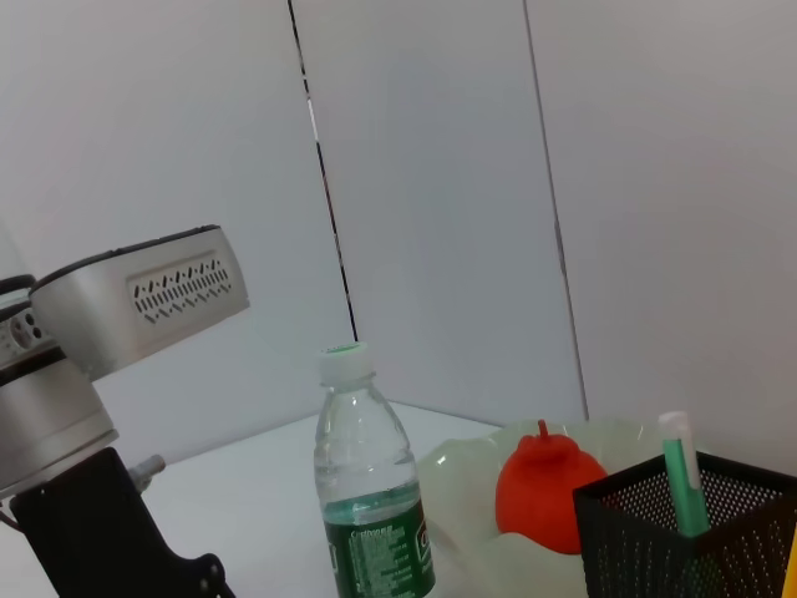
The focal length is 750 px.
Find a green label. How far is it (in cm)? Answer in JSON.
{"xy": [380, 560], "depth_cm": 42.3}
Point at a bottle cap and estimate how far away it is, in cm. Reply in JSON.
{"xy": [344, 364], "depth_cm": 42.4}
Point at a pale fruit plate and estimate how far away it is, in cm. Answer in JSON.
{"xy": [507, 566], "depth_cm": 44.2}
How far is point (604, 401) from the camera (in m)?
0.671
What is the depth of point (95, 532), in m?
0.329
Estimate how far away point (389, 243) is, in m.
0.901
